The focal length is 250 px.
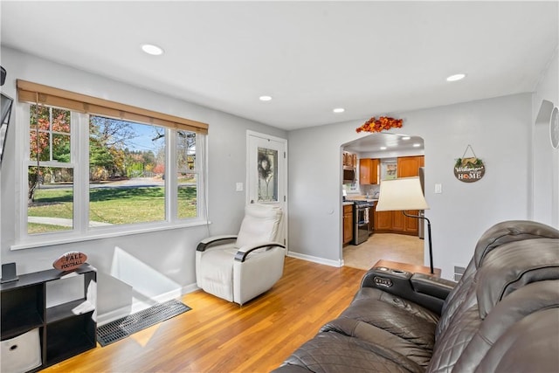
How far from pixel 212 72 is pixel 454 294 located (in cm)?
244

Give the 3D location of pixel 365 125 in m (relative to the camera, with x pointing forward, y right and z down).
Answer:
(3.68, 1.28, -0.91)

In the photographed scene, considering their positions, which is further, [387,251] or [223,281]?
[387,251]

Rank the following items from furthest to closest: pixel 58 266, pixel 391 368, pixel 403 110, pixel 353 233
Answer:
1. pixel 353 233
2. pixel 403 110
3. pixel 58 266
4. pixel 391 368

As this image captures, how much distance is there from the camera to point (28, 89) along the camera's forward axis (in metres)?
1.93

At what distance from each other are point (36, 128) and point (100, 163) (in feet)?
1.73

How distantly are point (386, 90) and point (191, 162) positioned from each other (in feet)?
8.05

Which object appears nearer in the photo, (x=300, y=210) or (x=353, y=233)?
(x=300, y=210)

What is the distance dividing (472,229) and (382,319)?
238 centimetres

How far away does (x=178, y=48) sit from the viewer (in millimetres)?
1873

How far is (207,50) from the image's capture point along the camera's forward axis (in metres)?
1.90

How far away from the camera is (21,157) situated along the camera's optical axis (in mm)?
1951

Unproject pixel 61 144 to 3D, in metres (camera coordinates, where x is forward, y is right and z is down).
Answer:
(2.18, -1.92, -0.37)

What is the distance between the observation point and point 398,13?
4.90ft

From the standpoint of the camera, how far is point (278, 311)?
2596 mm

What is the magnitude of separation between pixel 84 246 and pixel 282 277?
2376 mm

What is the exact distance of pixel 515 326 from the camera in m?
0.53

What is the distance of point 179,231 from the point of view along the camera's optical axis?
295cm

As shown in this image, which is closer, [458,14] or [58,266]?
[458,14]

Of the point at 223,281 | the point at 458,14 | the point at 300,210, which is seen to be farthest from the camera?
the point at 300,210

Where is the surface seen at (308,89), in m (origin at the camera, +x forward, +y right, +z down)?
(2.67, 0.32, -1.05)

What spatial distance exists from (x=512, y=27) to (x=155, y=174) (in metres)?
3.32

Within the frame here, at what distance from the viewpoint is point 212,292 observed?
283 cm
